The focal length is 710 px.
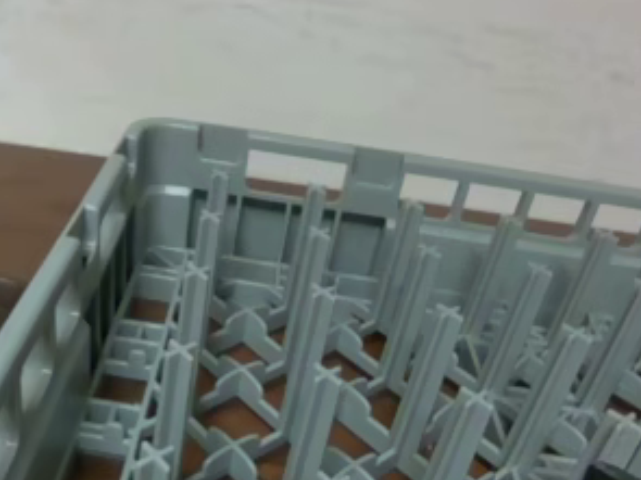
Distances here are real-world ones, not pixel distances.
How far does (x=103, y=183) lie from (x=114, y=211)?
0.023m

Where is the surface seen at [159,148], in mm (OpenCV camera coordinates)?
(-98, -55, 421)

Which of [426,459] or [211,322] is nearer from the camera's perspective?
[426,459]

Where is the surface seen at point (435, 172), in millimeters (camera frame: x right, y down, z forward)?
(66, -40, 436)

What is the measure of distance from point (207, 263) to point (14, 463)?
19.4 centimetres

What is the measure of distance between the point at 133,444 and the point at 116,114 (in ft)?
1.186

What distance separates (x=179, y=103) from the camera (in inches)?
23.00

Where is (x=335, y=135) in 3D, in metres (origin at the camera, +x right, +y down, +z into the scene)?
(0.010, -0.087, 0.605)

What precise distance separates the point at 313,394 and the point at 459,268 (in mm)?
230

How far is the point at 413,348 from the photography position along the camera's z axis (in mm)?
400

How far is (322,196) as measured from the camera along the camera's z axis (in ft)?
1.298

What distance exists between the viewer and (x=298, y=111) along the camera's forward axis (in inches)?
23.41

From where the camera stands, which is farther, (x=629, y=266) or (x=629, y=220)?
(x=629, y=220)

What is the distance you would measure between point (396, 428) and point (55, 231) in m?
0.280

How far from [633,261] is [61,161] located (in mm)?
431

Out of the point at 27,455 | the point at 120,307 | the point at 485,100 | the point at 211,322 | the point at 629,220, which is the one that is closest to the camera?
the point at 27,455

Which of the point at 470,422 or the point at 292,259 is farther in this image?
the point at 292,259

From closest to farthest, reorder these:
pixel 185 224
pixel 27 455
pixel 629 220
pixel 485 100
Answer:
pixel 27 455 → pixel 185 224 → pixel 485 100 → pixel 629 220

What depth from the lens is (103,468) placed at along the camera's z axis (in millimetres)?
296

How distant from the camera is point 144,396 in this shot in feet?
1.110

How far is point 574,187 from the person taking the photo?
444 millimetres

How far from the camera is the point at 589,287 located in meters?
0.441

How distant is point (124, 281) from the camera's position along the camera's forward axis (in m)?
0.389
